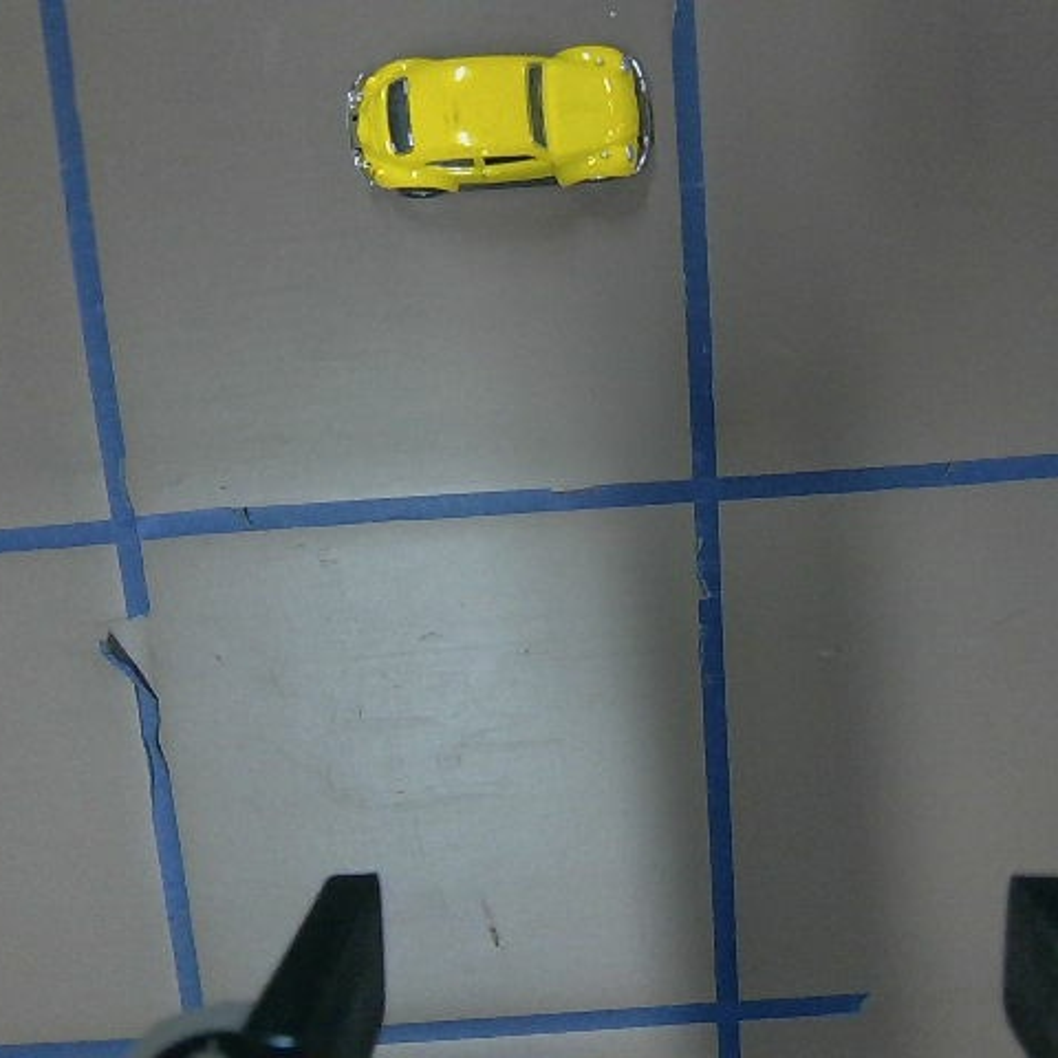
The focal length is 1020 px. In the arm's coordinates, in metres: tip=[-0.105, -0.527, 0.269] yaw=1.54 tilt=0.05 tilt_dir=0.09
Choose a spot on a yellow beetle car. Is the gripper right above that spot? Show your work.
Yellow beetle car: pixel (466, 122)
Spot straight below the gripper: (633, 566)
Gap right in the image ≈ -0.062 m
Gap up in the image ≈ 0.173 m
Image right, in the arm's axes = (cos(yaw), sin(yaw)) = (cos(1.54), sin(1.54)) = (0.031, 1.000)
Image up, in the arm's axes = (-sin(yaw), cos(yaw)) = (-1.000, 0.031)
Move = gap right × image right + gap up × image up = -0.062 × (0.031, 1.000) + 0.173 × (-1.000, 0.031) = (-0.175, -0.057) m
Goal = tip + move = (-0.105, -0.527) + (-0.175, -0.057) = (-0.280, -0.584) m
Length of the move = √((-0.175)² + (-0.057)²) = 0.184 m
Lined up (within 0.02 m)? 0.184 ≥ 0.02, so no
